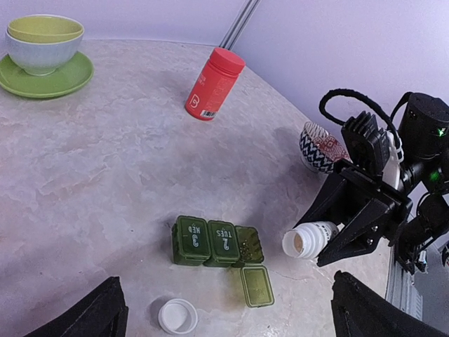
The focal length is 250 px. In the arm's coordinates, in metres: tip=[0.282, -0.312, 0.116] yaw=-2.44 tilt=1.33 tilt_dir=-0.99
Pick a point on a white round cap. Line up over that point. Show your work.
White round cap: pixel (178, 316)
Where the gripper would land: (164, 329)
Error right in the picture ~ 0.012 m
Error up in the picture ~ 0.014 m
Picture right, in the arm's axes = (cos(yaw), sin(yaw)) = (cos(-2.44), sin(-2.44)) = (-0.764, -0.645)
Picture up, in the arm's axes = (-sin(yaw), cos(yaw)) = (0.645, -0.764)
Move = error right * picture right + error up * picture up = 0.012 * (-0.764, -0.645) + 0.014 * (0.645, -0.764) = (0.000, -0.018) m
New position = tip + move = (0.282, -0.312) + (0.000, -0.018) = (0.282, -0.330) m
Distance to move = sqrt(0.000**2 + (-0.018)**2) = 0.018 m
Lined up before moving (within 0.02 m)? 0.018 < 0.02, so yes
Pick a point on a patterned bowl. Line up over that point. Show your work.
Patterned bowl: pixel (312, 147)
Where the gripper would land: (164, 329)
Error right in the picture ~ 0.194 m
Error up in the picture ~ 0.285 m
Picture right, in the arm's axes = (cos(yaw), sin(yaw)) = (cos(-2.44), sin(-2.44)) = (-0.764, -0.645)
Picture up, in the arm's axes = (-sin(yaw), cos(yaw)) = (0.645, -0.764)
Move = error right * picture right + error up * picture up = 0.194 * (-0.764, -0.645) + 0.285 * (0.645, -0.764) = (0.036, -0.343) m
New position = tip + move = (0.282, -0.312) + (0.036, -0.343) = (0.318, -0.655) m
Distance to move = sqrt(0.036**2 + (-0.343)**2) = 0.345 m
Lined up before moving (within 0.02 m)? 0.345 >= 0.02, so no
